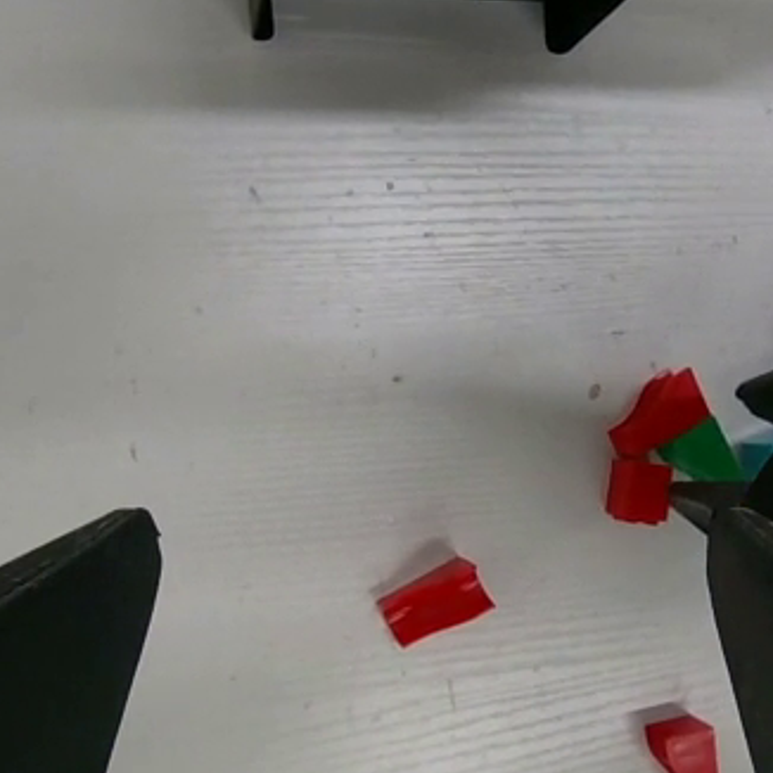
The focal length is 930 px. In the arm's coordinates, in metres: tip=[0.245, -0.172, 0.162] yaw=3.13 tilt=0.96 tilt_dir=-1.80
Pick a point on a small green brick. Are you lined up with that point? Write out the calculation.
Small green brick: at (705, 456)
Where the gripper would land if lowered straight down: (302, 496)
Gap right in the picture ≈ 0.138 m
Gap up in the picture ≈ 0.012 m
Picture right, in the arm's axes = (cos(yaw), sin(yaw)) = (cos(3.13), sin(3.13)) = (-1.000, 0.012)
Picture up, in the arm's axes = (-sin(yaw), cos(yaw)) = (-0.012, -1.000)
Move = gap right · picture right + gap up · picture up = 0.138 · (-1.000, 0.012) + 0.012 · (-0.012, -1.000) = (-0.138, -0.010) m
New position = tip + move = (0.245, -0.172) + (-0.138, -0.010) = (0.107, -0.182) m
Length of the move = √((-0.138)² + (-0.010)²) = 0.138 m
Lined up (within 0.02 m)? 0.138 ≥ 0.02, so no
